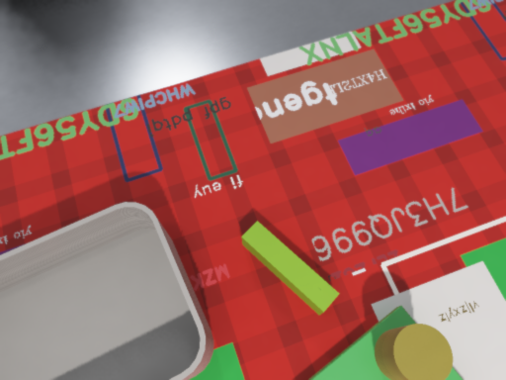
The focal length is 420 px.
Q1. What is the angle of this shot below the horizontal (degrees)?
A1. 68°

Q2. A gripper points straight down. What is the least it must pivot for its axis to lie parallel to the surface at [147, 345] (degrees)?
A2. 90°

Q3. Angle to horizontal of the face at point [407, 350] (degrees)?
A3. 0°

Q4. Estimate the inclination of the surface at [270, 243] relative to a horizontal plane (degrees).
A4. 0°

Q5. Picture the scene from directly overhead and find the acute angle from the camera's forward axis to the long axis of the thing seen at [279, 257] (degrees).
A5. 46°

